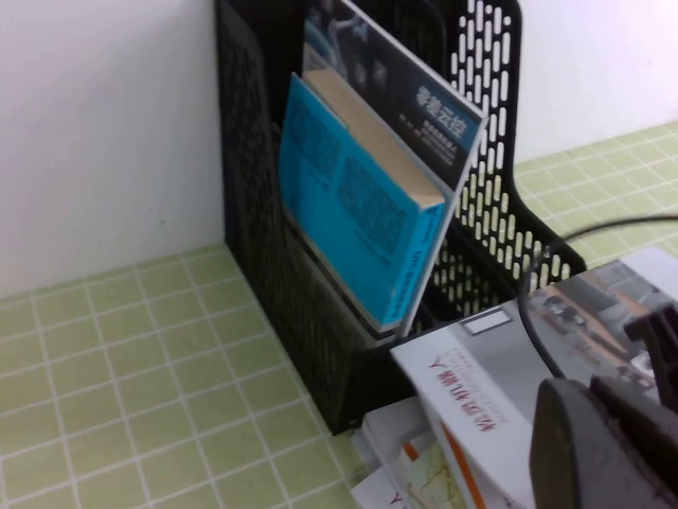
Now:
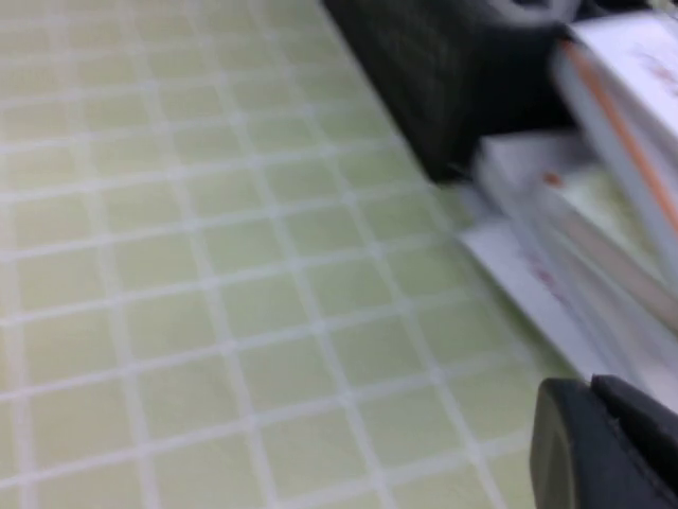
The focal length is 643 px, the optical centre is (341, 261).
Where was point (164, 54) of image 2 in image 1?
[124, 347]
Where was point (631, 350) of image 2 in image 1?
out of view
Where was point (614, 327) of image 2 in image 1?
out of view
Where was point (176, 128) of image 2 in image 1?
[137, 416]
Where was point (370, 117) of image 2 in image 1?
[285, 379]
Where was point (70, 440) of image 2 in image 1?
out of view
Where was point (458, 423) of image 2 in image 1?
out of view
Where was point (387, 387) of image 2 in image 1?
out of view
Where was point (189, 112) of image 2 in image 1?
[146, 399]
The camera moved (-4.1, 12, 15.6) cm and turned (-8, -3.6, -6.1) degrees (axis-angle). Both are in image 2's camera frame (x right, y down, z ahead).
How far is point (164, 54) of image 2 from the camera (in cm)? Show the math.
In image 1: (124, 347)
Lens distortion: small
Corrected for the turn = (124, 347) rotated by (8, 3.6, 6.1) degrees = (166, 235)
Parallax in y = 235 − 54 = 181 px
Pixels from centre = 235 − 261 = -26 px
Depth = (focal length × move down − pixels from centre × move ahead) / parallax = (643 × 12 − (-26) × 15.6) / 181 = (7716 − (-405.6)) / 181 = 8121.6 / 181 = 44.9 cm
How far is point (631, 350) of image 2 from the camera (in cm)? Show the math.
In image 1: out of view, so can't triangulate
Depth by eye ≈ 30.0 cm
